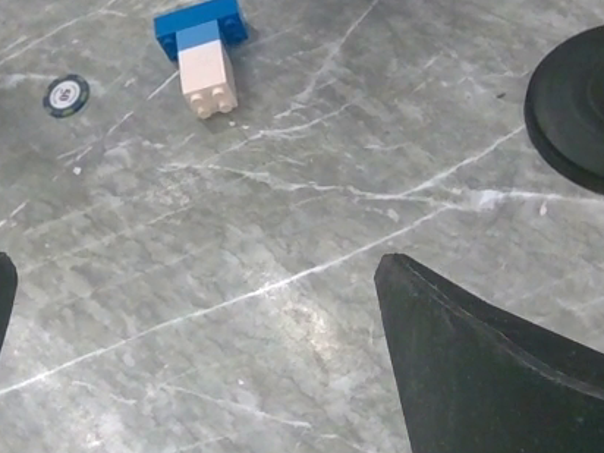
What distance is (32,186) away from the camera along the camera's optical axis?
0.458m

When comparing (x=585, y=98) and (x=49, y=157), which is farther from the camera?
(x=49, y=157)

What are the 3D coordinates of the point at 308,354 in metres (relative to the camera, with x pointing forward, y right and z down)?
(0.378, 0.002, 0.073)

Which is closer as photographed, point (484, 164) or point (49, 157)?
point (484, 164)

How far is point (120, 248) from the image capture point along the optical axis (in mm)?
425

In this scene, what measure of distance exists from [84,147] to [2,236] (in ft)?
0.295

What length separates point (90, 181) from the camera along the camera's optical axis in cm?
45.1

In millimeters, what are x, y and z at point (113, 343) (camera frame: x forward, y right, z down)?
(399, -121, 75)

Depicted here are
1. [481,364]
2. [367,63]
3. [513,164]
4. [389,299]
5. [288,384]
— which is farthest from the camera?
[367,63]

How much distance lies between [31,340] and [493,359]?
1.252ft

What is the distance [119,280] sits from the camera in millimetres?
416

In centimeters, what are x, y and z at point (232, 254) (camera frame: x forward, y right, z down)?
(41.0, -4.6, 1.8)

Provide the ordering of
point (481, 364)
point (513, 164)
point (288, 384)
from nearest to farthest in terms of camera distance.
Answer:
point (481, 364) < point (288, 384) < point (513, 164)

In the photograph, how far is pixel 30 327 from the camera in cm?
41.3

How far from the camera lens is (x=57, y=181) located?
1.494 ft

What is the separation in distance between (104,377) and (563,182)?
300mm

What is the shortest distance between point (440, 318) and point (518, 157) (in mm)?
315

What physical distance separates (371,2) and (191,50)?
139 millimetres

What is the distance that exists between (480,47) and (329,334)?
218mm

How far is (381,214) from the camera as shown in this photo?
405mm

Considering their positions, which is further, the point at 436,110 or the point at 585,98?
the point at 436,110

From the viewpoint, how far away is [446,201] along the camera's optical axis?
40.0 centimetres

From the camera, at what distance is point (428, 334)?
0.120m
